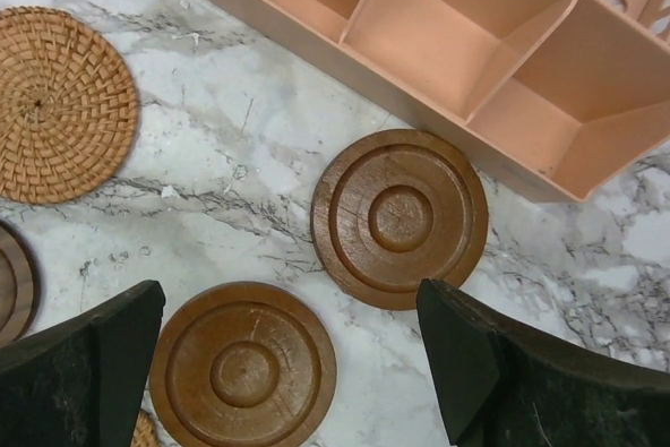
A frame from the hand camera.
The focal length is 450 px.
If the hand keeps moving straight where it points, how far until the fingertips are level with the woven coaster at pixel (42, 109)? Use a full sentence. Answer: Counting only the direction the gripper points, the woven coaster at pixel (42, 109) is ahead of the jaw tips by 130 millimeters.
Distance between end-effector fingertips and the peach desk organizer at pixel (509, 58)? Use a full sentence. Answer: The straight-line distance between the gripper tips and the peach desk organizer is 170 millimeters.
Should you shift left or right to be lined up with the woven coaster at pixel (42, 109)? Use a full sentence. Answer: Relative to the end effector, the woven coaster at pixel (42, 109) falls on the left.
